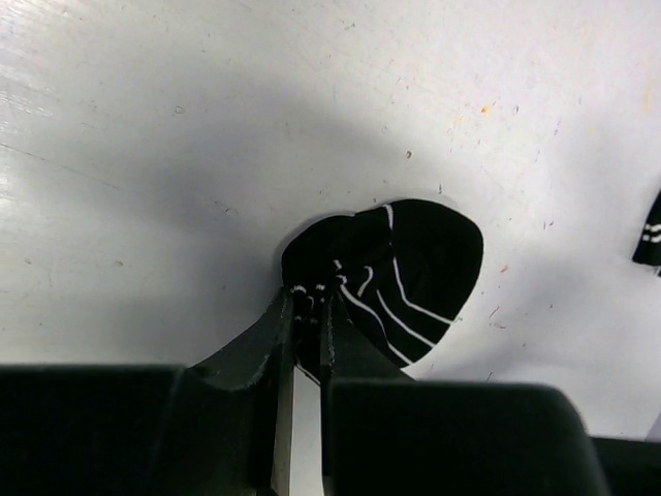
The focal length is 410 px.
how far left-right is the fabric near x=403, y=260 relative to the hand 3.7 cm right.
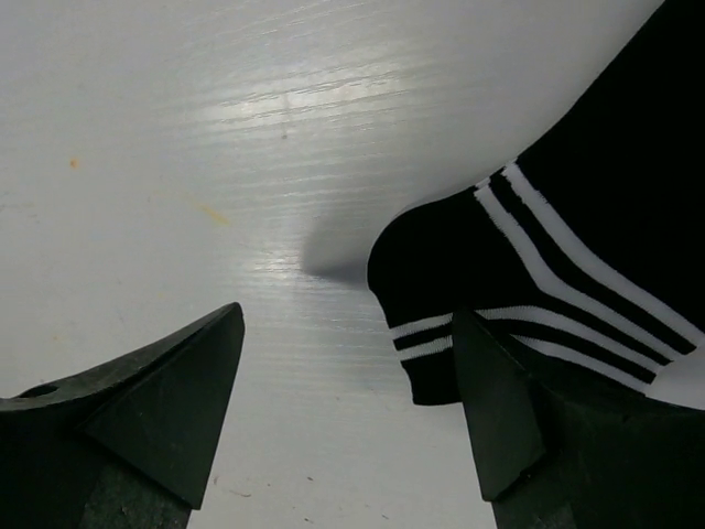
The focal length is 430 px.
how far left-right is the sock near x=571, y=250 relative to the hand 6.6 cm right.
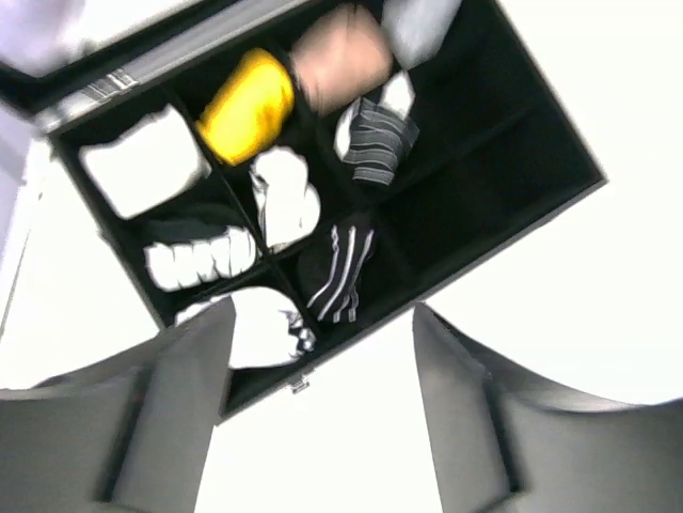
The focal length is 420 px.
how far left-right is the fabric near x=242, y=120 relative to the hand 7.3 cm left.
